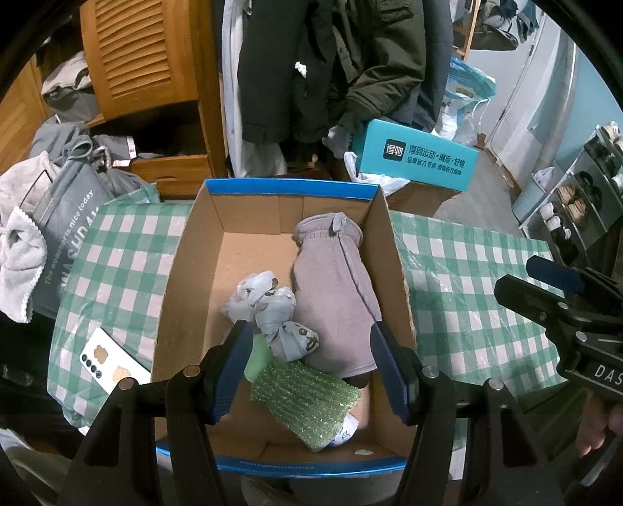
**Question:** Could you tell me how far apart pixel (385,289) and the green checked tablecloth at (117,249) really are, in metres? Write can't see it for anything that's not in the picture.
**Answer:** 0.447 meters

**Question:** Tell me if pixel (182,290) is beyond 0.1 meters from the camera. (yes/no)
**Answer:** yes

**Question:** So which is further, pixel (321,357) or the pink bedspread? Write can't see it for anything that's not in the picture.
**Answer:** can't see it

**Question:** Please report the distance between the lens and the teal box. In metres, please. Write can't see it for anything that's not in the picture.
**Answer:** 0.513 meters

**Question:** What is the Euclidean distance between pixel (463,372) and pixel (197,311), in metres?
**Answer:** 0.394 meters

